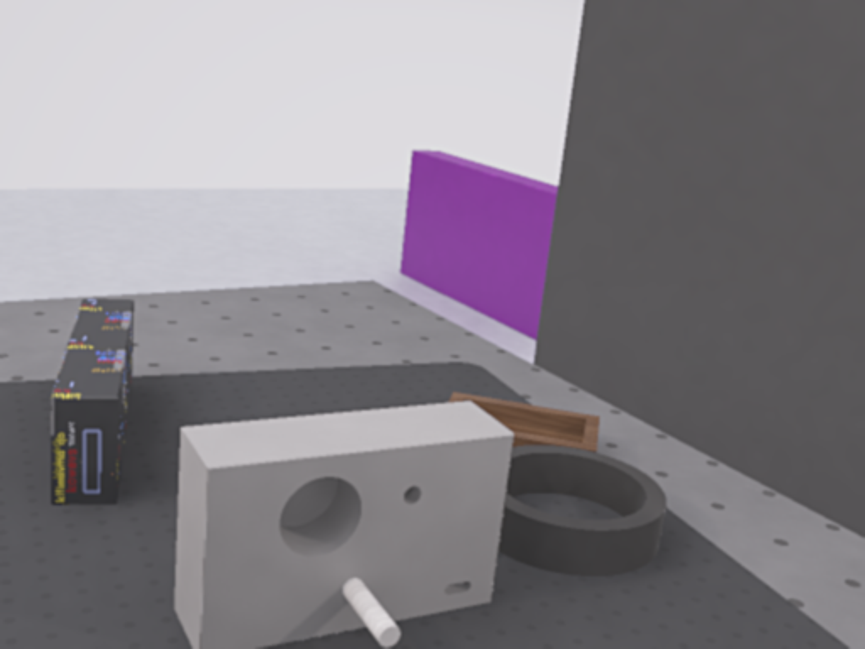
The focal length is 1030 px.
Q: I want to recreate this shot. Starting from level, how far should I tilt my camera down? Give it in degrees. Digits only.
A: 17
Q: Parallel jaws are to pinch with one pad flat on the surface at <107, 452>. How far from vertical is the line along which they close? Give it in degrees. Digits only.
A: 90
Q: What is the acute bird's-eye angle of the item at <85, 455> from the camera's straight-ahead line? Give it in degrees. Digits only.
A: 15
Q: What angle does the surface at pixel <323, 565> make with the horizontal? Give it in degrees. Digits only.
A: 89
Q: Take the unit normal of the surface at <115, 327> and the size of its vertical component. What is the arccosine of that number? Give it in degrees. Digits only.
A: 0
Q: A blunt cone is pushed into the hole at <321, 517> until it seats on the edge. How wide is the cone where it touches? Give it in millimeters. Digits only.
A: 34
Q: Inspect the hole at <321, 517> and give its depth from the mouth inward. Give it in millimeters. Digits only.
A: 25
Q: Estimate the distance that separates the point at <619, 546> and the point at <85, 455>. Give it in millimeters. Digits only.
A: 254
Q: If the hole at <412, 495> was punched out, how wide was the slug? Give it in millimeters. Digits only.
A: 8
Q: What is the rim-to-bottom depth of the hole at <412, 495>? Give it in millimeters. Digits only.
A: 7
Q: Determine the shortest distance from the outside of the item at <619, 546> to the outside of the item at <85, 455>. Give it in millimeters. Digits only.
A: 174
